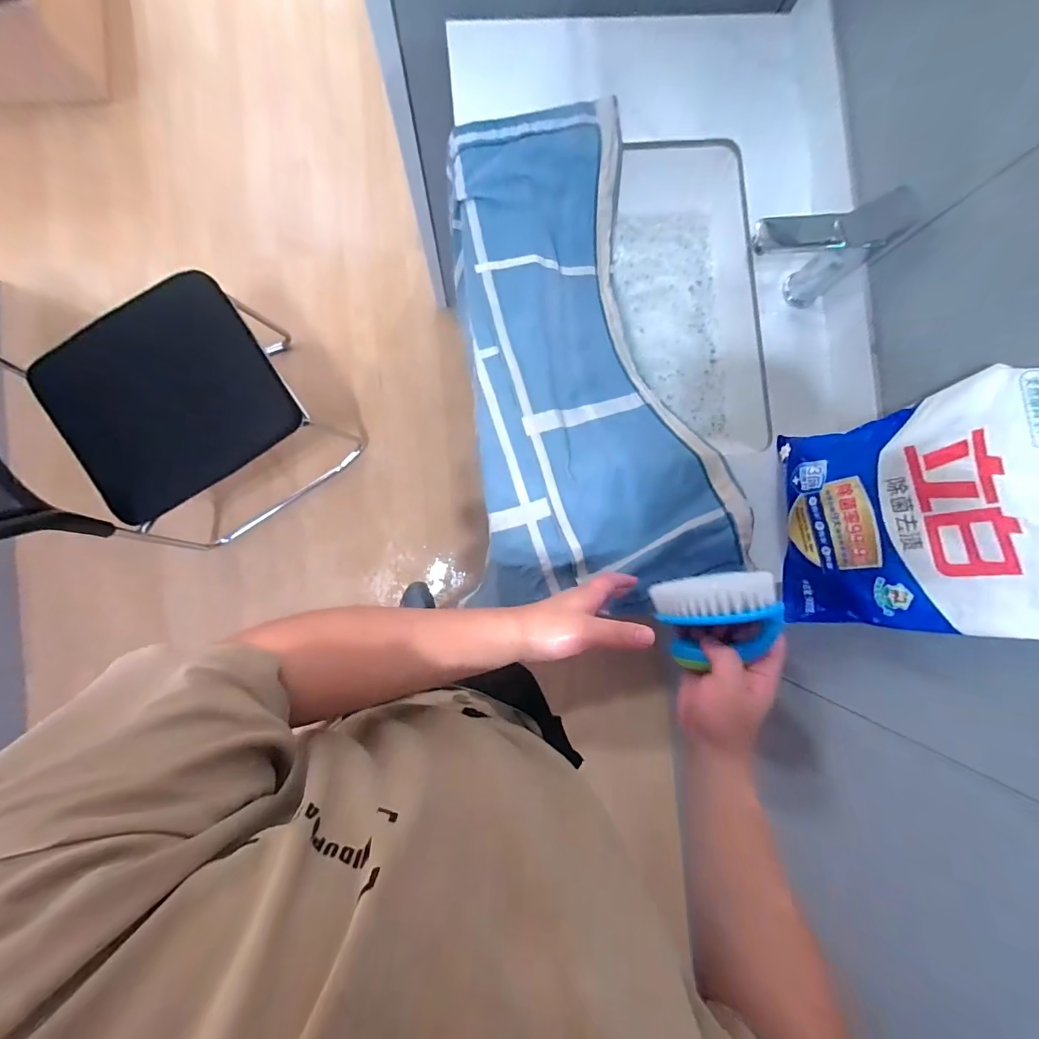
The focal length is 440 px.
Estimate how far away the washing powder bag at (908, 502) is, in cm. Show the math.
Edges: (995, 365), (995, 638)
Physical span across the view ≈ 28.2 cm
Span in pixels = 638 − 365 = 273 px
Distance from the camera = focal length × physical span / span in pixels = 440 × 28.2 / 273 = 45.5 cm
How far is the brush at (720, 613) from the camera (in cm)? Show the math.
Edges: (655, 617), (784, 617)
Physical span across the view ≈ 11.3 cm
Span in pixels = 784 − 655 = 129 px
Distance from the camera = focal length × physical span / span in pixels = 440 × 11.3 / 129 = 38.5 cm
